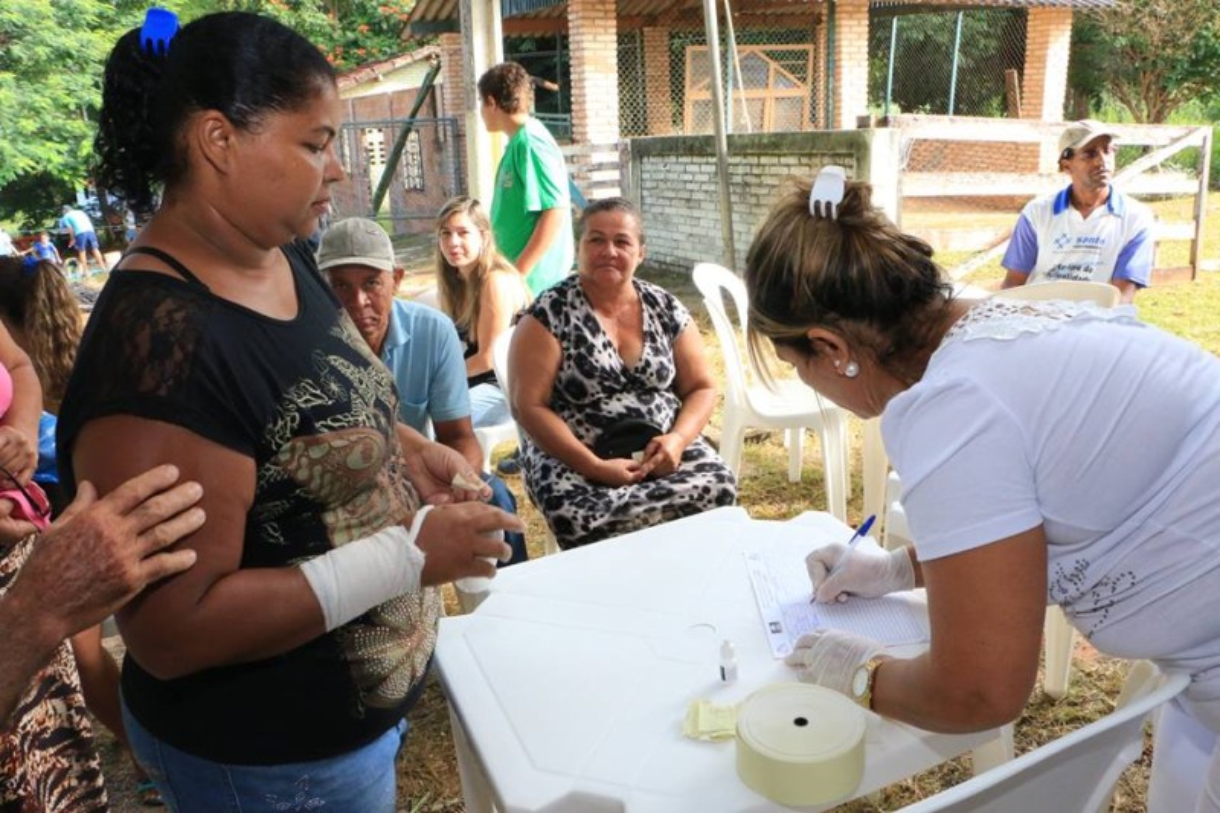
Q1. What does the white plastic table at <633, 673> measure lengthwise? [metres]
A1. About 0.726 metres

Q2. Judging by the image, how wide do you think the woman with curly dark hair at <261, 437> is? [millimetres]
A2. About 447 millimetres

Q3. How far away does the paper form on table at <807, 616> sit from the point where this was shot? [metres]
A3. About 1.713 metres

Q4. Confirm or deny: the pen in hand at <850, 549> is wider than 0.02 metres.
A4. No

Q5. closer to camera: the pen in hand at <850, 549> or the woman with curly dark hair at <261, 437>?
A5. The woman with curly dark hair

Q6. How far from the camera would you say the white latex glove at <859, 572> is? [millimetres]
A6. About 1730 millimetres

